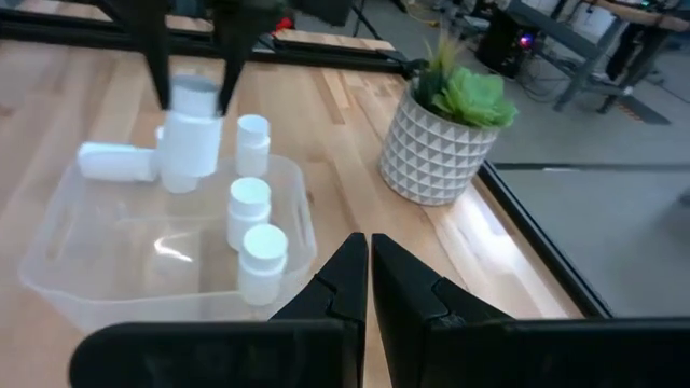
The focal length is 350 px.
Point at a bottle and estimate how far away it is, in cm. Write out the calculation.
Pixel: (264, 241)
Endpoints: (259, 306), (266, 224)
Apparent span = √((266 − 259)² + (306 − 224)²) = 82 px
Actual span ≈ 7.3 cm
Depth = focal length × actual span / apparent span = 350 × 7.3 / 82 = 31.2 cm
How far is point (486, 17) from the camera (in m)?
4.087
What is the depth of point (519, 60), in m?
3.387
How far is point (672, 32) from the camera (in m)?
2.952
